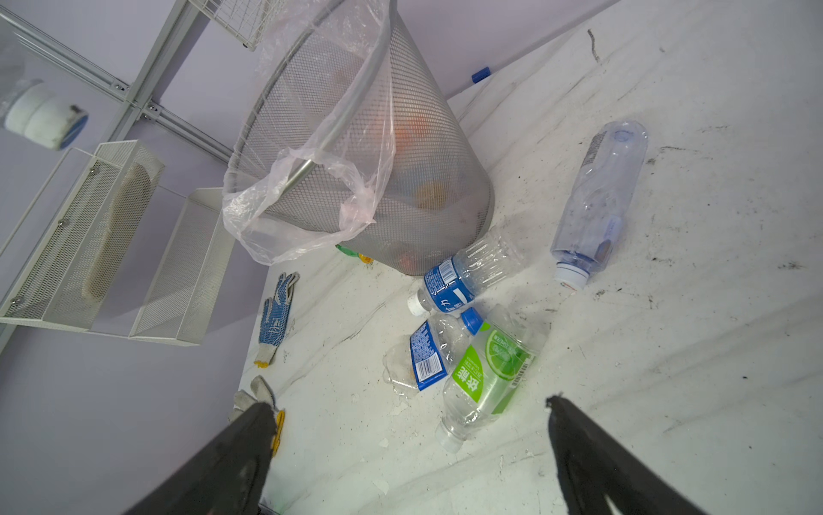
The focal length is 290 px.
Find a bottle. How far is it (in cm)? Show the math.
Location: (590, 228)
Opposite edges: (567, 286), (631, 120)
Apparent size = √((631 - 567)² + (286 - 120)²) = 178 px
Actual size ≈ 18.6 cm
Distance from the camera = focal length × actual size / apparent size = 290 × 18.6 / 178 = 30.3 cm
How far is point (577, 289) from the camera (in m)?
0.333
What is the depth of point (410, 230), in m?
0.335
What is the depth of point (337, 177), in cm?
23.1
